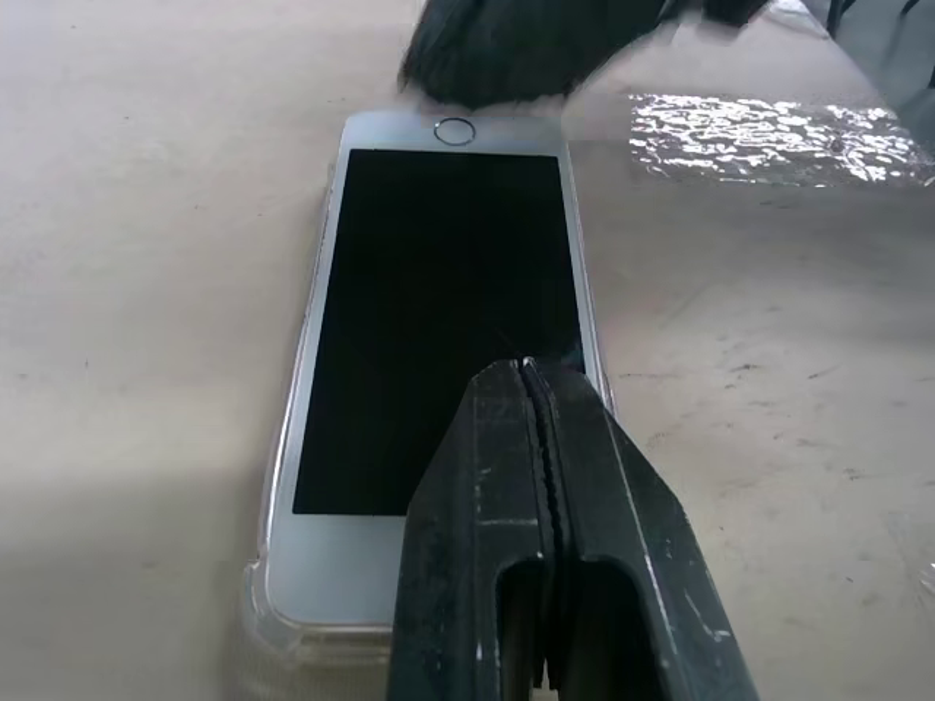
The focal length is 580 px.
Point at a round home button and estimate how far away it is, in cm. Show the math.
Position in the image: (456, 132)
Endpoints: (434, 131), (475, 131)
Size in the image = 475 − 434 = 41 px
Real size ≈ 1.1 cm
Depth = focal length × real size / size in the image = 580 × 1.1 / 41 = 15.6 cm
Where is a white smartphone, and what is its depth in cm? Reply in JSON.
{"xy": [498, 295], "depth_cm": 12.3}
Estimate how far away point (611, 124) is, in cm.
17.5
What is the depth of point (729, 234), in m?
0.148
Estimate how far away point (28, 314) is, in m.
0.124
